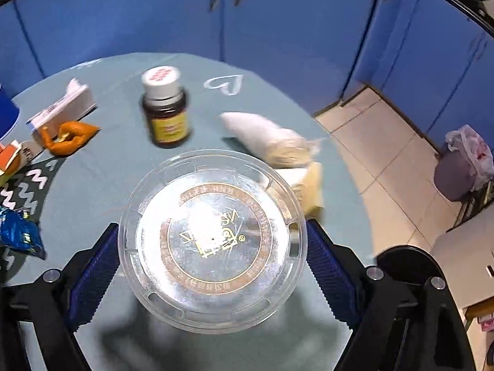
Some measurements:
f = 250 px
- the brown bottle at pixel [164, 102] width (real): 3.9 centimetres.
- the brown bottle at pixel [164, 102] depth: 20.3 centimetres.
